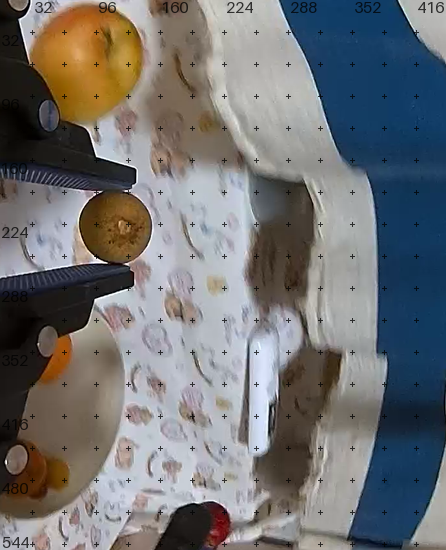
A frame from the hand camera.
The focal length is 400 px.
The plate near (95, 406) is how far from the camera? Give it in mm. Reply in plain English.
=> It's about 364mm away.
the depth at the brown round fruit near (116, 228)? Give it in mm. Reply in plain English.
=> The camera is 115mm from the brown round fruit near (116, 228).
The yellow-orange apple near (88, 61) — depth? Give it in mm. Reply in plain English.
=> Roughly 219mm.
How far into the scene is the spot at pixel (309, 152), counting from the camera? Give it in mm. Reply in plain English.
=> The depth is 178mm.
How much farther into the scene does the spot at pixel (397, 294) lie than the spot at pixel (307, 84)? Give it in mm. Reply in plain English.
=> 72mm behind.
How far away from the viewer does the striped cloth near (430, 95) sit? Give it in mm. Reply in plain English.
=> Its depth is about 145mm.
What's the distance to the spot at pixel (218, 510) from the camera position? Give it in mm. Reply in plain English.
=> Estimated at 168mm.
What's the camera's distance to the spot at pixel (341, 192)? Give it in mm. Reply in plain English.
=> Maybe 247mm.
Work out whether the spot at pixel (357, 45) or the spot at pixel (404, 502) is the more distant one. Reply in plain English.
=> The spot at pixel (404, 502) is the farther one.
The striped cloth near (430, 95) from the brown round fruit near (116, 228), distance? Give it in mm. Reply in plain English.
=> Looks like 143mm.
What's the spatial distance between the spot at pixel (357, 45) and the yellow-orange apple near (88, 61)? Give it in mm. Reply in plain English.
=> Best guess: 167mm.
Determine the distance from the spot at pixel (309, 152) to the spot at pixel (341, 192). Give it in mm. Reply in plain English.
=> Roughly 79mm in a straight line.
